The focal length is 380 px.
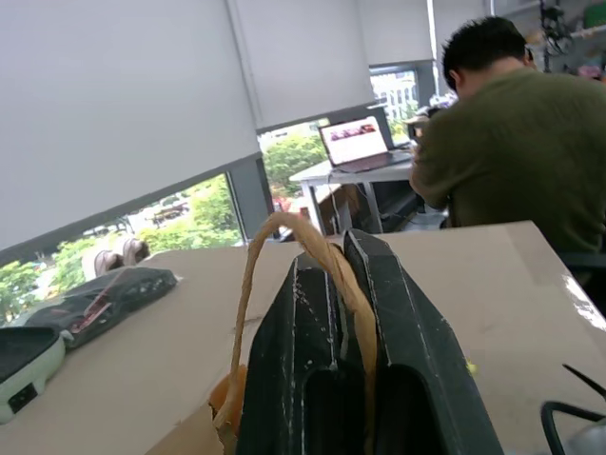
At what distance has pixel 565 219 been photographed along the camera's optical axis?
819 millimetres

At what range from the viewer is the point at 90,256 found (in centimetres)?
101.4

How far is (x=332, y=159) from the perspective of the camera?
1.562 meters

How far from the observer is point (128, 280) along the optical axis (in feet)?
1.919

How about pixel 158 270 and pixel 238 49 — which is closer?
pixel 158 270

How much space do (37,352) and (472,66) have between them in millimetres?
1030

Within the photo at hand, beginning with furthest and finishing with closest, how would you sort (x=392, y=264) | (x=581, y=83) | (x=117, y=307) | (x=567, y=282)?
(x=581, y=83) → (x=117, y=307) → (x=567, y=282) → (x=392, y=264)

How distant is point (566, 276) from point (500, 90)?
1.885ft

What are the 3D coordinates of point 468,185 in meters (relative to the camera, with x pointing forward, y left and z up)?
(0.884, -0.396, 0.101)

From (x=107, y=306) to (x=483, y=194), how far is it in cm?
79.8

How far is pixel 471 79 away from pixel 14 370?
1.047 meters

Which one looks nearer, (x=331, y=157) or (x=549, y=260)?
(x=549, y=260)

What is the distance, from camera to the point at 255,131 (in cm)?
146.2

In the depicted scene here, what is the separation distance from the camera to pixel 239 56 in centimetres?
141.3

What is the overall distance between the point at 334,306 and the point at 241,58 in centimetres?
157.3

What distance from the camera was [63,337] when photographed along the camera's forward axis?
468 millimetres

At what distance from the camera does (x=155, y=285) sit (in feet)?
1.956

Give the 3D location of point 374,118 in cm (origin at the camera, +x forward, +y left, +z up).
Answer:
(165.8, -32.1, 48.5)

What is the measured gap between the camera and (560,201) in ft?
2.665

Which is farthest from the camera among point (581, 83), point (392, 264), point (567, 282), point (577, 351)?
point (581, 83)

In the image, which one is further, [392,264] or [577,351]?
[577,351]

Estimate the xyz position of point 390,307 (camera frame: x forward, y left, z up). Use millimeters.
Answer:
(64, -15, -14)

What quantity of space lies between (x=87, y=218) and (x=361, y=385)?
2.971 ft
